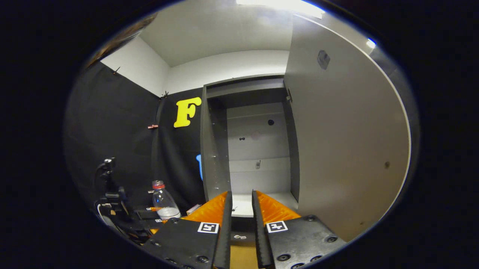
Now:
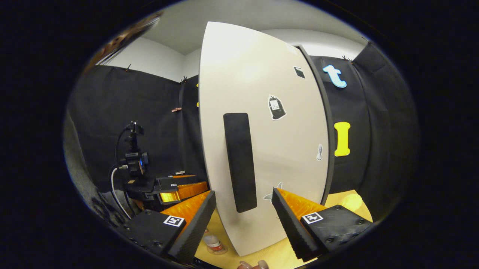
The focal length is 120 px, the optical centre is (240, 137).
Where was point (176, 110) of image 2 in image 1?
[153, 127]
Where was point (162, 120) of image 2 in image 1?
[137, 135]
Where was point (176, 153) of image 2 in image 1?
[149, 172]
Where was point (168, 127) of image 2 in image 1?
[143, 144]
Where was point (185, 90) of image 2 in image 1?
[164, 107]
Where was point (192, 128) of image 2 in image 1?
[166, 148]
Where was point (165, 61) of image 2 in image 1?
[151, 72]
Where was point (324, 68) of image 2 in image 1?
hidden
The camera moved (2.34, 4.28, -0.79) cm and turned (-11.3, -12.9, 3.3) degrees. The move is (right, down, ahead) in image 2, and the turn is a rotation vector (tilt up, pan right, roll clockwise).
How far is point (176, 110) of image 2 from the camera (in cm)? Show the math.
Match in image 1: (153, 127)
Lens distortion: too large to triangulate
Depth ≈ 111.5 cm
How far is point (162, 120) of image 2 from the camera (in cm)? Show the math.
Match in image 1: (137, 135)
Lens distortion: too large to triangulate
Depth ≈ 99.2 cm
